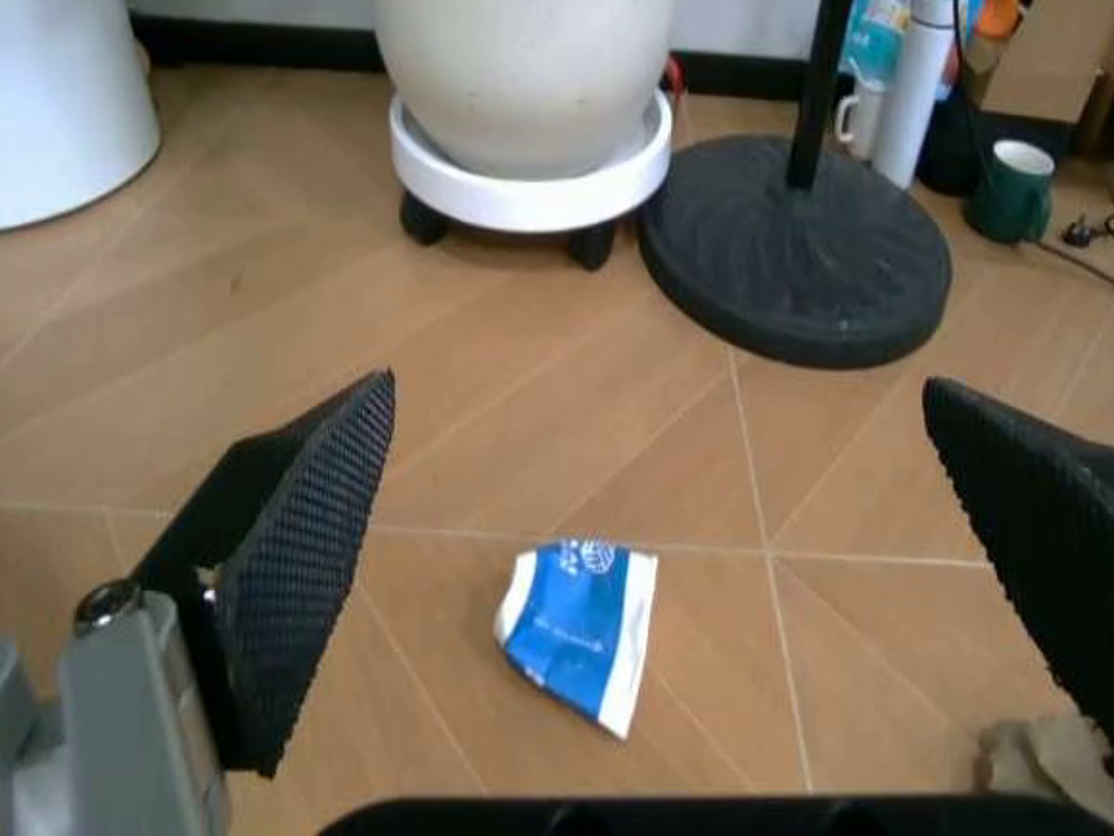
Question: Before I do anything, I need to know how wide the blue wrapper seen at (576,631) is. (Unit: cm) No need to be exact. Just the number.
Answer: 11

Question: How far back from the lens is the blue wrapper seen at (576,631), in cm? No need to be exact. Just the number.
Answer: 47

